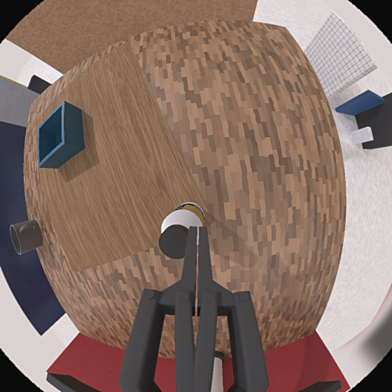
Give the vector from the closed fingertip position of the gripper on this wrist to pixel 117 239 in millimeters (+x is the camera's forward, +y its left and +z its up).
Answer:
(156, 152, -55)

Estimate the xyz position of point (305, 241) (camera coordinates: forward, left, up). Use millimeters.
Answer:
(234, -210, -88)

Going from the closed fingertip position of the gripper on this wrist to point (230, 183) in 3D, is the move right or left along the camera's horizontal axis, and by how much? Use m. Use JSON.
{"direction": "right", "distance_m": 0.053}

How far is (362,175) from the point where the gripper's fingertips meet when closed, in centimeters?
200.4

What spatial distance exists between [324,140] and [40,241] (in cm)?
75.8

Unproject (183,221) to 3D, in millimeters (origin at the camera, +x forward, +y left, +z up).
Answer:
(149, 12, -25)

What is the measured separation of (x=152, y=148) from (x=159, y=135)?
2.3 cm

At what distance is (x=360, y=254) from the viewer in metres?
1.015

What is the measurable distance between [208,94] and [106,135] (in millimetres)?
202

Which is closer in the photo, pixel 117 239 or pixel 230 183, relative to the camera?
pixel 230 183

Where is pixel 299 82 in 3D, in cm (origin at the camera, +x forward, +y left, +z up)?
(20.7, -21.4, 23.5)

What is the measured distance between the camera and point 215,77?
222 mm

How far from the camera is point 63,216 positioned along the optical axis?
10.61 inches

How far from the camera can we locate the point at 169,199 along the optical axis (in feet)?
0.807

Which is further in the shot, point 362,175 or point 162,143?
point 362,175

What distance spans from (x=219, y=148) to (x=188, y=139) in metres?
0.051

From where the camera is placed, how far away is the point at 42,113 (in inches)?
10.08

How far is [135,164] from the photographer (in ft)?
0.805

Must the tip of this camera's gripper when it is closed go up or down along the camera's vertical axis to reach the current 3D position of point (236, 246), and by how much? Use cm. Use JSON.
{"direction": "down", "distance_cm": 5.6}

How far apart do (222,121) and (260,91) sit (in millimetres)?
99

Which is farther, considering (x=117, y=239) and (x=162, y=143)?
(x=117, y=239)

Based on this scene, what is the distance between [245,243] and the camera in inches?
9.57

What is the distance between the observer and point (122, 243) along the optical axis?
26.0 centimetres

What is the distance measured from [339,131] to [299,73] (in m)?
1.440

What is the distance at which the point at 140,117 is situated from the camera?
238 mm
